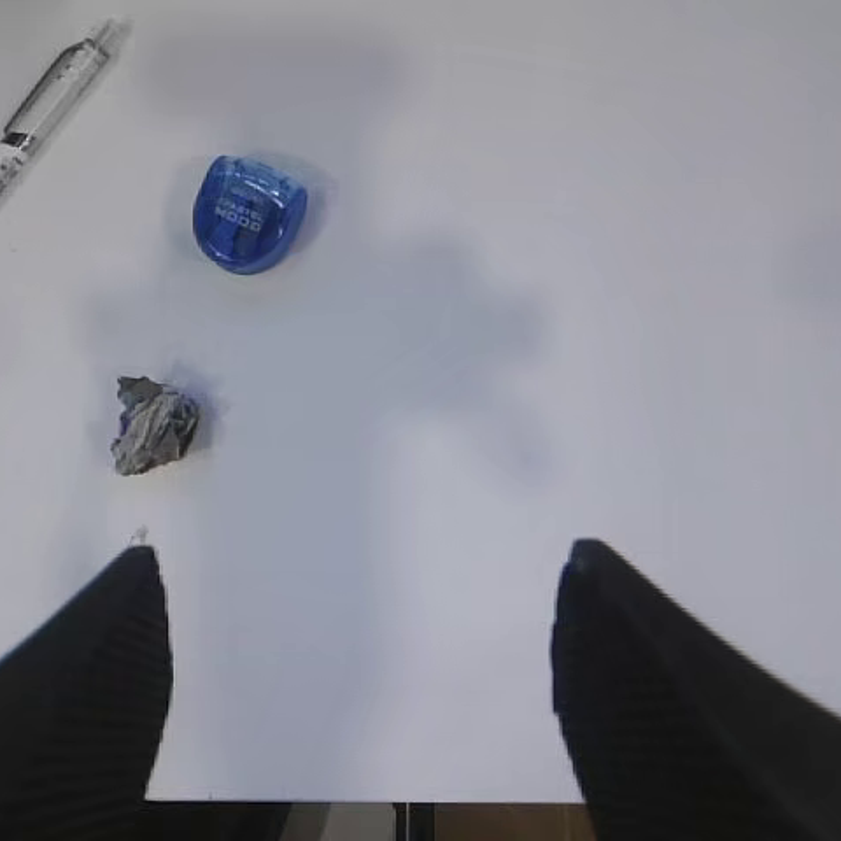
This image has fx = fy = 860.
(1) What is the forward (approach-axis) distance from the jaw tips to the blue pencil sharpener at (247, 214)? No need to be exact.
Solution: Roughly 0.21m.
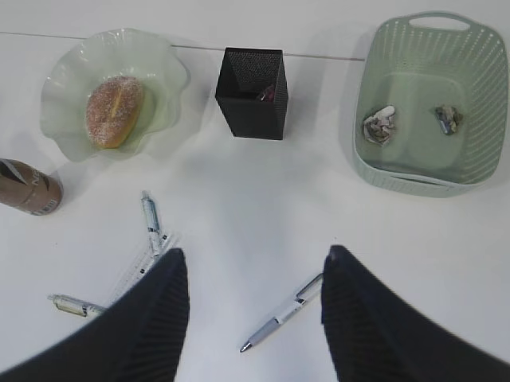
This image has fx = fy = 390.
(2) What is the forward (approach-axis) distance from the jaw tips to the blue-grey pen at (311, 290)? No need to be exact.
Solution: Roughly 0.26m.
